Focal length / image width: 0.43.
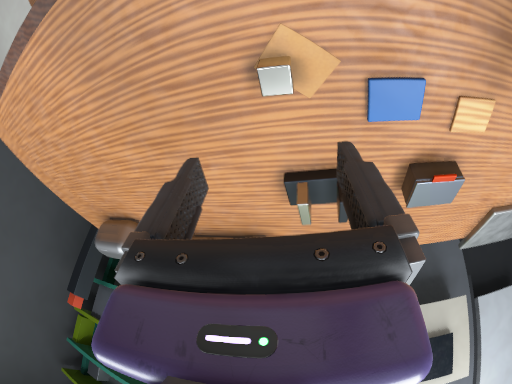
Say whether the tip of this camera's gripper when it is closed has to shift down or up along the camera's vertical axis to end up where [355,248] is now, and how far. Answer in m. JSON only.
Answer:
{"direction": "down", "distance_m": 0.034}

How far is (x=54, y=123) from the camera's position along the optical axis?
40.5cm

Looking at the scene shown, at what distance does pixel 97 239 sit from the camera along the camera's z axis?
0.761 metres

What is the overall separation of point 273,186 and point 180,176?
0.393 meters

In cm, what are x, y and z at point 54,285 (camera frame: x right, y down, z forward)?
(-271.0, 125.8, 191.3)

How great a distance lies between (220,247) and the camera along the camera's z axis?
68mm

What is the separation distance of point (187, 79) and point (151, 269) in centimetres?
33.5

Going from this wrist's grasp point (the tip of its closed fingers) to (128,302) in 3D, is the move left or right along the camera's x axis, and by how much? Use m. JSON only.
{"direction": "left", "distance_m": 0.047}

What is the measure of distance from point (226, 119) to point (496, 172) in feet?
2.269

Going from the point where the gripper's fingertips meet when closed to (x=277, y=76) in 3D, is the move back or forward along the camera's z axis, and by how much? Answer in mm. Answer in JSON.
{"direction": "forward", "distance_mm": 106}

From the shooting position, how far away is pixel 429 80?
24.2cm

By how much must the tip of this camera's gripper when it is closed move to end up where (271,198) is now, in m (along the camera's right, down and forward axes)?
(0.030, 0.034, 0.403)

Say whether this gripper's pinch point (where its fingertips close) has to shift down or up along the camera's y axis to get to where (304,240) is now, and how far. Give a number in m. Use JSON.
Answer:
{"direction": "down", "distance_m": 0.033}

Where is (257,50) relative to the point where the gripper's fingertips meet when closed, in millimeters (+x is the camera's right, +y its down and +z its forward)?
(-7, -181, 116)

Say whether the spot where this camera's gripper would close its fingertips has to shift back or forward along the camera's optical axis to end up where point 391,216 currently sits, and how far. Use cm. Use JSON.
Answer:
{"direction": "back", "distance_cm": 7.7}

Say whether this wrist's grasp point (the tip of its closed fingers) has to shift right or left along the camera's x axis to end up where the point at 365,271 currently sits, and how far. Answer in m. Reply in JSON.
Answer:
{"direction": "right", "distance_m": 0.021}

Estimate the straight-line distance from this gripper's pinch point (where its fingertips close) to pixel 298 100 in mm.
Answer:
224

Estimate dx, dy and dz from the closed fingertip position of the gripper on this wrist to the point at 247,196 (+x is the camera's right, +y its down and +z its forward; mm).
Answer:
(-30, 29, 409)

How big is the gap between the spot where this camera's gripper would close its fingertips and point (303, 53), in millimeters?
212

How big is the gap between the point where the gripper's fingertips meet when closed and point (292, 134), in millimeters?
255
